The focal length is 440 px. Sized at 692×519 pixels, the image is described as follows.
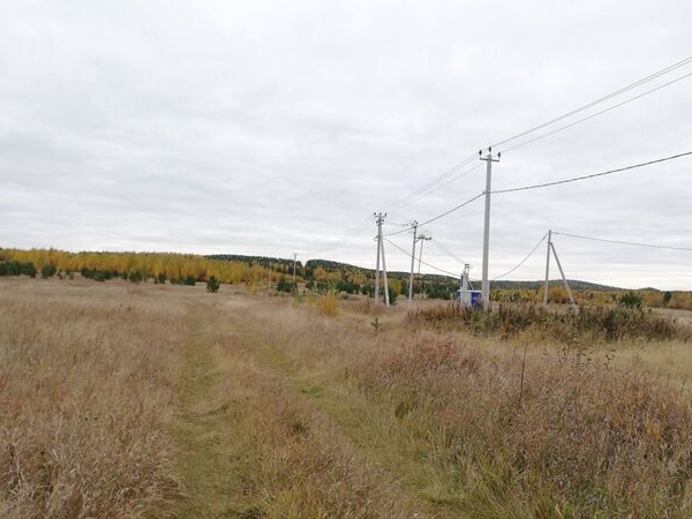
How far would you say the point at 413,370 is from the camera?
27.0ft

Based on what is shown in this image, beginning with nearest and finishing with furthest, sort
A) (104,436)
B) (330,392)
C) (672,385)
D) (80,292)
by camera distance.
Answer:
(104,436)
(672,385)
(330,392)
(80,292)

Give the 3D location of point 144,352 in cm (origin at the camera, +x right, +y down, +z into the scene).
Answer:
(-457, 212, 991)

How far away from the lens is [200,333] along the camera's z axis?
55.7ft

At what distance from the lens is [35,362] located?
22.7 feet

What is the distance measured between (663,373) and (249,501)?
33.8 feet

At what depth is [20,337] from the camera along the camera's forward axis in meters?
8.50

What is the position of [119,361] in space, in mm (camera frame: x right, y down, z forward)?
(-4395, 1988, 8463)

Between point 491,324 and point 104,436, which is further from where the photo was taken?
point 491,324

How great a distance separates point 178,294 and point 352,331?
46.2 m

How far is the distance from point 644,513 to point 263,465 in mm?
3495

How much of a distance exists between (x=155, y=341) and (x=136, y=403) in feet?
21.6

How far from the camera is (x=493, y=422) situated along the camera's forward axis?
5393mm

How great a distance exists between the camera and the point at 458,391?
673cm

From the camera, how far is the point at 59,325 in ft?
36.4

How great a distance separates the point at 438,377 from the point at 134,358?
6278mm

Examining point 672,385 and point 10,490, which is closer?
point 10,490

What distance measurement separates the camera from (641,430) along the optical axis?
510 cm

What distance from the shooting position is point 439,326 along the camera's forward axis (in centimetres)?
1804

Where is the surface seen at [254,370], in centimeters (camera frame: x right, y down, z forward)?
(-202, 246, 961)

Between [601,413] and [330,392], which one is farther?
[330,392]

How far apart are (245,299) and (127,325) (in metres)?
35.6

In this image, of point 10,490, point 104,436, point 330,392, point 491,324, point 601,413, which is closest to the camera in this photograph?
point 10,490
